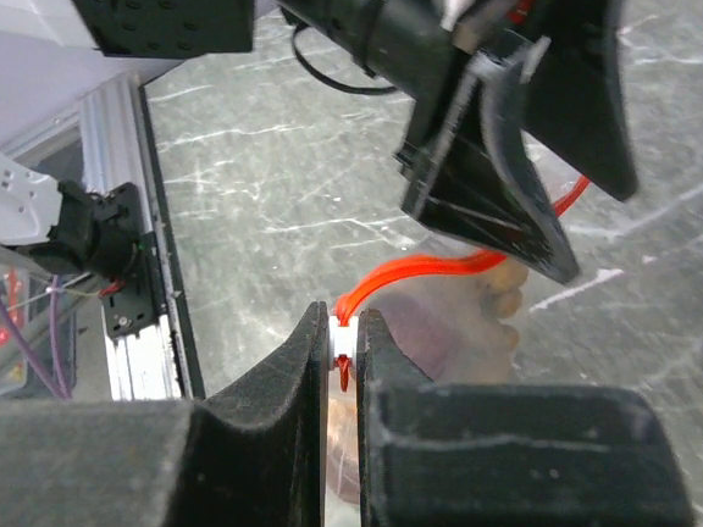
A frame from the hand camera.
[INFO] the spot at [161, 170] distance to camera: 64.1 cm.
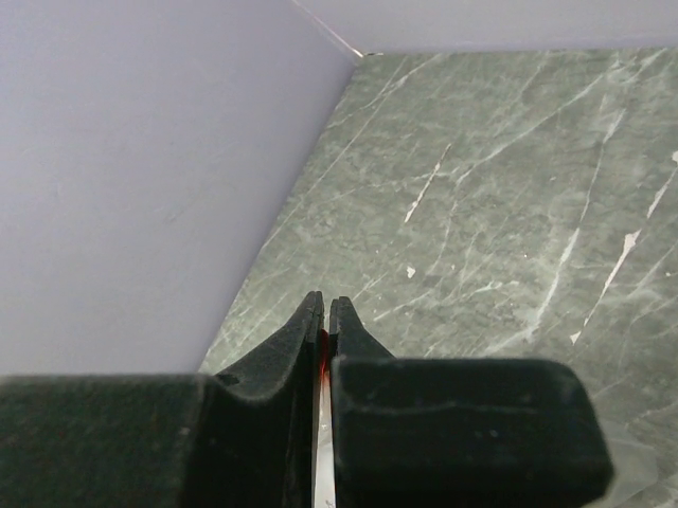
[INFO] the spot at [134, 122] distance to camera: 58.1 cm.
